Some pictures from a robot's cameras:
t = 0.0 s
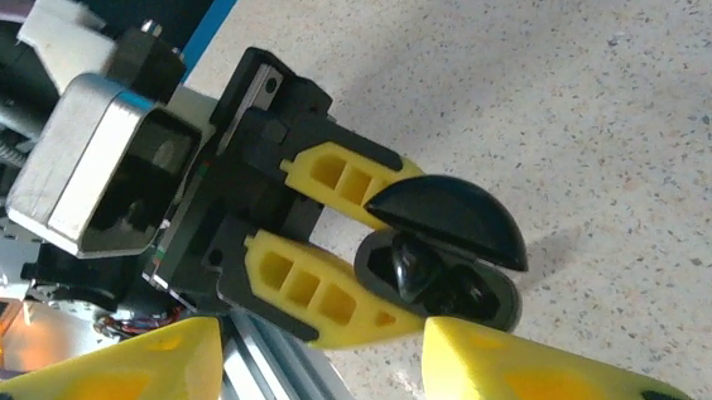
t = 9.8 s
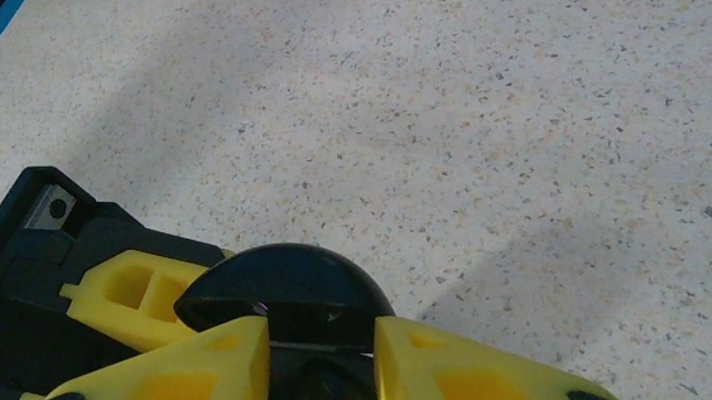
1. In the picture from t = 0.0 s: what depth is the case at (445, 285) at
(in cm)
13.9
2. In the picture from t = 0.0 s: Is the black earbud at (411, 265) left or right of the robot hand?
right
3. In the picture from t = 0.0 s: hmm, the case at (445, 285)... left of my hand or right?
right
